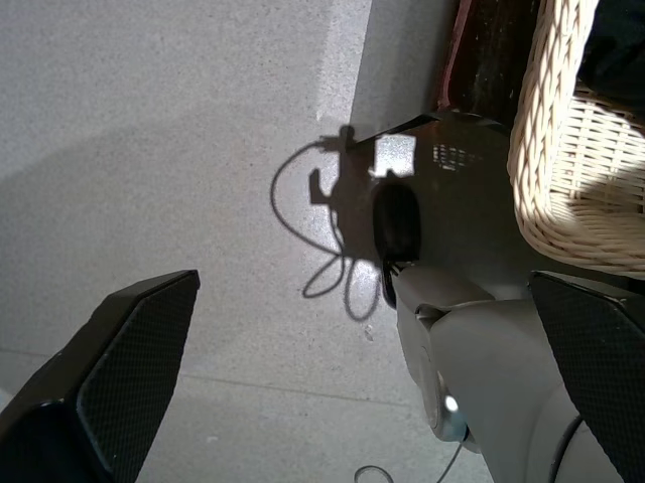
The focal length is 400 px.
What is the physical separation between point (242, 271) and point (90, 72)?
352mm

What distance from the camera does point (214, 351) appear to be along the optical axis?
60.2cm

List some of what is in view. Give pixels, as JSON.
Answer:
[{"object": "dark stand", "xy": [493, 50]}]

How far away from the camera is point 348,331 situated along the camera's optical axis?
57.7cm

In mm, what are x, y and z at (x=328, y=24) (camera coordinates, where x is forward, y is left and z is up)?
(506, -6, 284)

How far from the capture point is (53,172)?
0.58 m

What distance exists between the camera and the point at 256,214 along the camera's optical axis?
0.56 metres

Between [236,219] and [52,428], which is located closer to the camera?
[52,428]

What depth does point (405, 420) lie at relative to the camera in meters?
0.59

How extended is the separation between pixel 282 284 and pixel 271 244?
0.06 m

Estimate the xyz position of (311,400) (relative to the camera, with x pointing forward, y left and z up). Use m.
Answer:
(0.599, 0.017, -0.233)

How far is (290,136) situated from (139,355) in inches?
19.11

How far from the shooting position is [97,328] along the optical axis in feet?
0.26

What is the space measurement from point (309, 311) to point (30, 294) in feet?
1.47

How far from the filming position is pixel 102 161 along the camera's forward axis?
0.57 meters

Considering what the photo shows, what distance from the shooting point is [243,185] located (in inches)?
21.85

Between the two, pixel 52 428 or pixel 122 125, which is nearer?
pixel 52 428
